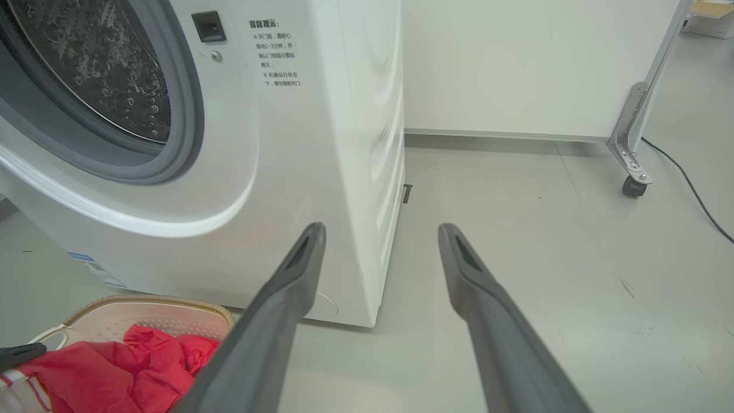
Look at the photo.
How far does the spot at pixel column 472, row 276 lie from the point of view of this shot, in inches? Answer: 3.4 in
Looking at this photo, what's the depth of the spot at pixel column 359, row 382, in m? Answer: 0.444 m
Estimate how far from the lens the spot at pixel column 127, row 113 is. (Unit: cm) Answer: 51.8 cm
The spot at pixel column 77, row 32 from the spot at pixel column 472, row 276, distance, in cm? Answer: 76.8 cm
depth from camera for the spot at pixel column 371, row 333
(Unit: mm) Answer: 507 mm
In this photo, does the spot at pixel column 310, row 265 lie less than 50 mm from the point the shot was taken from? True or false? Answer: False
